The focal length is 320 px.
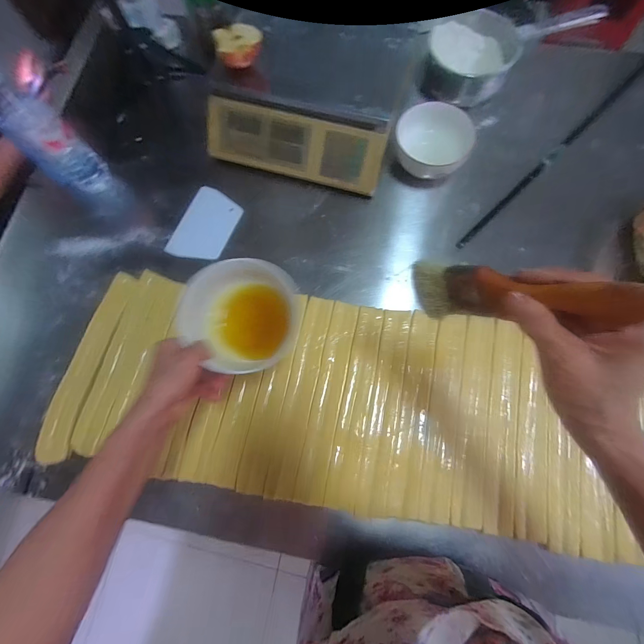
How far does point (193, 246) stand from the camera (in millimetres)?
599

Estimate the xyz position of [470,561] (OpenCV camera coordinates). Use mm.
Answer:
(210, 337, 452)

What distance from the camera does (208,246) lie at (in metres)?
0.60

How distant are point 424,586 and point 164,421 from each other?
1.092 feet

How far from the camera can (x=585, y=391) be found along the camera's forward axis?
204 mm

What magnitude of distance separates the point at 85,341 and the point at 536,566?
2.566 ft

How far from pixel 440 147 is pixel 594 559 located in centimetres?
68.0

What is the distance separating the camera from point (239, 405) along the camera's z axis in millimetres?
518

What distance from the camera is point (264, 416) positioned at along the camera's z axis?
1.680ft

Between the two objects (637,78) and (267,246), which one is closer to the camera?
(267,246)

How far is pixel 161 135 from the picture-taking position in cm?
71.0

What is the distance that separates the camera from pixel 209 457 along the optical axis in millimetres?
496

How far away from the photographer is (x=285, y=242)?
60.5cm

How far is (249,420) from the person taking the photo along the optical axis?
51.1 centimetres

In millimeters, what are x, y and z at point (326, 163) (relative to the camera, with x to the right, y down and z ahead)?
(8, -292, 590)

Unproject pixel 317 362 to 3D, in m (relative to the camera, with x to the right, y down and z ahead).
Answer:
(-0.008, 0.067, 0.532)

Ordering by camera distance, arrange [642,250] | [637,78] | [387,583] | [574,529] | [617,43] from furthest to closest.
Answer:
[617,43]
[637,78]
[642,250]
[574,529]
[387,583]

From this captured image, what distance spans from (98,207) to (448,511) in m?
0.83

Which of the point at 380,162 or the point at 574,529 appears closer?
the point at 574,529

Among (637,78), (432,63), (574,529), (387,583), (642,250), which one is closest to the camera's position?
(387,583)

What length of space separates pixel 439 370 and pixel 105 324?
581mm

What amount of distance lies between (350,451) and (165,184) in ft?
2.23

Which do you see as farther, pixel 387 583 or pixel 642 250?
pixel 642 250
